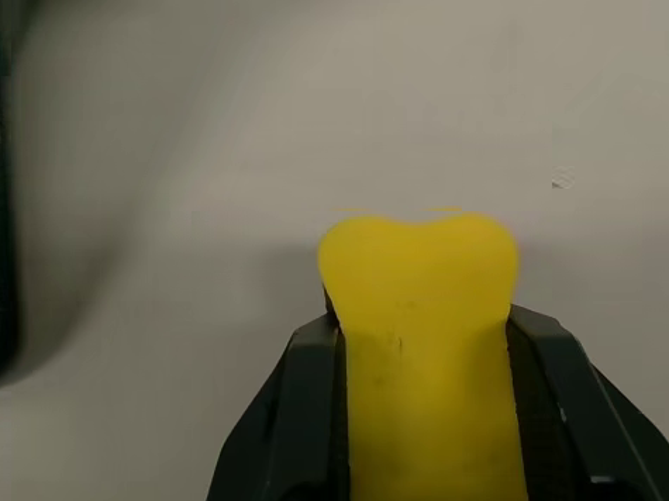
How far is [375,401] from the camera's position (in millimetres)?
82

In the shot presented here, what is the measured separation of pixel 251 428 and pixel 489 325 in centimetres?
4.2

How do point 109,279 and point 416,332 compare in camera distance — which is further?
point 109,279

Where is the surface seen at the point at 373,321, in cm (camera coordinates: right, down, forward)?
(0.6, 1.1, 8.9)

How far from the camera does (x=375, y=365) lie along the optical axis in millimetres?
85

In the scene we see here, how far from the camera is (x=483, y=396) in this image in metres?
0.082

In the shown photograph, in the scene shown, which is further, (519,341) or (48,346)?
(48,346)

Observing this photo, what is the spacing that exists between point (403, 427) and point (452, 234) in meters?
0.036

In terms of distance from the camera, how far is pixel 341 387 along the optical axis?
7.8cm

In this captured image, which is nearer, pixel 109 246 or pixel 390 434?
pixel 390 434

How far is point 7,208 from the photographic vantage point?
10.5 centimetres

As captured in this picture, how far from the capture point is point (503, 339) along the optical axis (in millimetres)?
86

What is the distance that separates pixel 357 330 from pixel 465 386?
1.9cm

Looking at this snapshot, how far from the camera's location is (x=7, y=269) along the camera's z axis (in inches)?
4.14

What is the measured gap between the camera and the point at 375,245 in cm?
9.6

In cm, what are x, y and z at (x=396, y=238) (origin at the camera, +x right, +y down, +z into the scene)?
(1.1, -0.2, 9.7)

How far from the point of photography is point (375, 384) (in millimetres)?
84

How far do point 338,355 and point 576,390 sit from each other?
3.3 centimetres

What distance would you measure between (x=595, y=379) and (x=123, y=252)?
9.9 cm

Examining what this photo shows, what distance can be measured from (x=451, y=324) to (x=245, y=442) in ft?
0.126

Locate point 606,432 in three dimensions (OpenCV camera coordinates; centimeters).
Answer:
(3.2, 2.1, 6.2)
